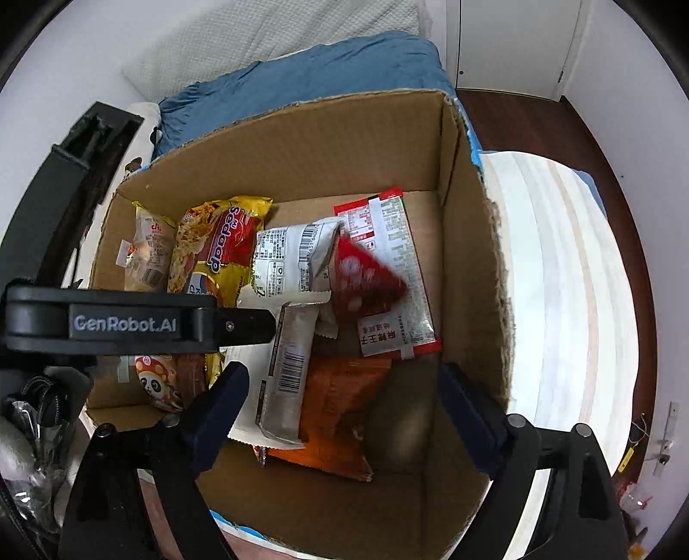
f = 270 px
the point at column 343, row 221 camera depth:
23.0 cm.
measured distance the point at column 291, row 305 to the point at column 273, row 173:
11.9 cm.
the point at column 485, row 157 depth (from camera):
21.7 cm.
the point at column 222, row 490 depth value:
14.0 cm.
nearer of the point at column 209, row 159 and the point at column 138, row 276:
The point at column 209, row 159.
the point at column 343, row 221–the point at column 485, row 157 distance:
16.1 cm.
